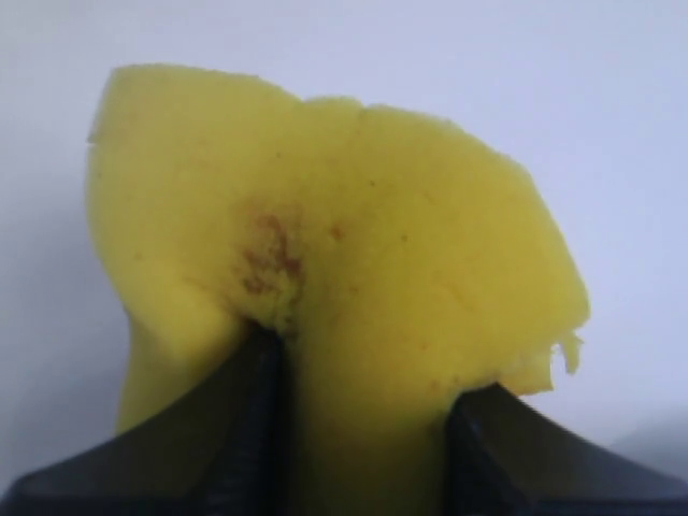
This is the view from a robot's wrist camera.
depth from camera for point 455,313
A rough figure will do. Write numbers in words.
Nine centimetres
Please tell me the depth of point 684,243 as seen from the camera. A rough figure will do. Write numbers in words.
Twenty-two centimetres
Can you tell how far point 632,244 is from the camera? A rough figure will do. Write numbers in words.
Twenty-two centimetres
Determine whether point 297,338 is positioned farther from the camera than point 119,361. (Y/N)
N
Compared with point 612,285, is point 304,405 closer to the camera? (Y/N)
Y
